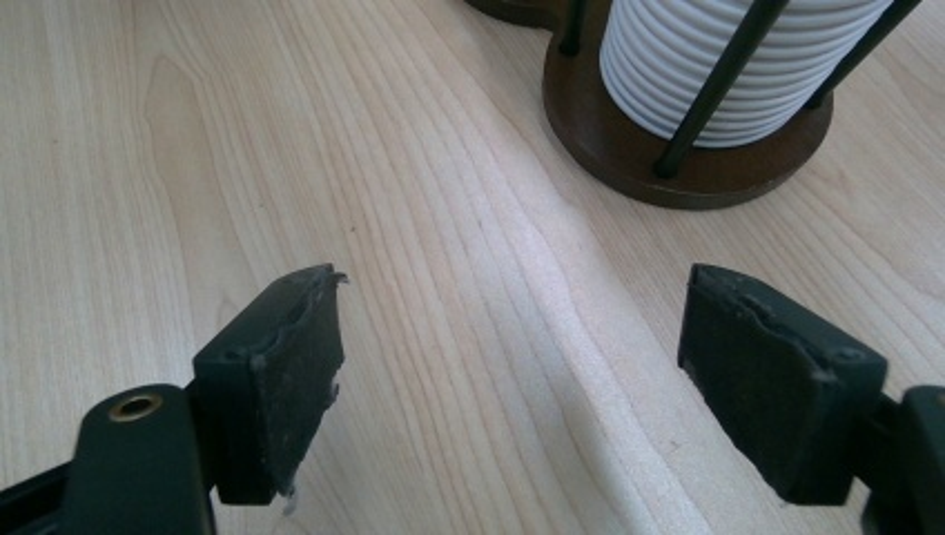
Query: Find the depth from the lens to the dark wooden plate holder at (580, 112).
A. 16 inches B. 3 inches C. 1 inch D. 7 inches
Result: D
